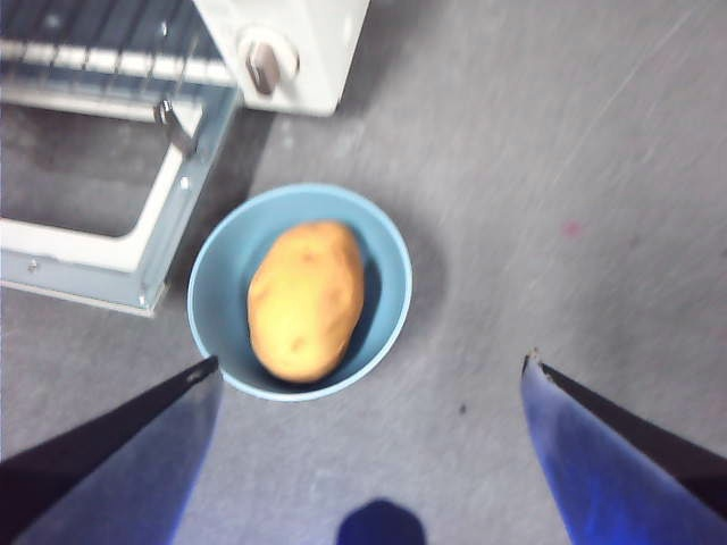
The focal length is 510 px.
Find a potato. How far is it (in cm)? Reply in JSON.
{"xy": [308, 298], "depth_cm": 26.7}
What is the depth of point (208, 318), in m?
0.284
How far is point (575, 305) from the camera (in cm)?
30.7
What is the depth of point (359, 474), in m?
0.289
